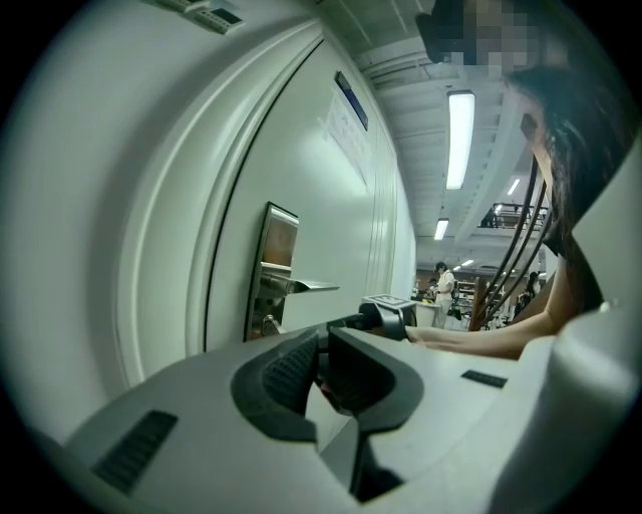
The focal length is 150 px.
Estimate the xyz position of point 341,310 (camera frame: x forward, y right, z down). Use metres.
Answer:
(0.453, 0.061, 0.167)

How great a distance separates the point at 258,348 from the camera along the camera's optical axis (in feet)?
0.236

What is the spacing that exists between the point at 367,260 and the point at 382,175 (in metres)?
0.506

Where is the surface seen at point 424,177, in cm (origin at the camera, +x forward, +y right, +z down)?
(164.8, 136.5, -105.9)

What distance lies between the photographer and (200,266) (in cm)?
15.6

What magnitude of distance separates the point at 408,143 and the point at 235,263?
1893 millimetres

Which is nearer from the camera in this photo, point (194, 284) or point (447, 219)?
point (194, 284)

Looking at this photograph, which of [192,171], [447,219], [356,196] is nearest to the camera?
[192,171]

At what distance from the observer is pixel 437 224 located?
225.6 cm

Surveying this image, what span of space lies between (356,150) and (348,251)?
378 millimetres

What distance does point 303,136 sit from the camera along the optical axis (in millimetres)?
275

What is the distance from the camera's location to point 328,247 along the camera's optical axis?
0.376 meters

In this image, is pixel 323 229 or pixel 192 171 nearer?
pixel 192 171

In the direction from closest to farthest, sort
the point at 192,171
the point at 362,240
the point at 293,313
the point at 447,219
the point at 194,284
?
the point at 192,171
the point at 194,284
the point at 293,313
the point at 362,240
the point at 447,219

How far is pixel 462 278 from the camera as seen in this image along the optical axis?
3335 mm

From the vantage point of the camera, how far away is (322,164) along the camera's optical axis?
33.4 centimetres

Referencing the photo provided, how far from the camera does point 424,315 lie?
2229 mm

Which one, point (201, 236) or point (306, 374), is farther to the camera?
point (201, 236)

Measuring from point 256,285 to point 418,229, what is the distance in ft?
13.201

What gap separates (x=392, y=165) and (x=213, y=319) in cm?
128.3

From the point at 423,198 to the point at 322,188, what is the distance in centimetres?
254.6

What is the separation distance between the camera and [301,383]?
0.080 metres

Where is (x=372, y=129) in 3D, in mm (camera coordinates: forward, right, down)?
(622, 262, -660)
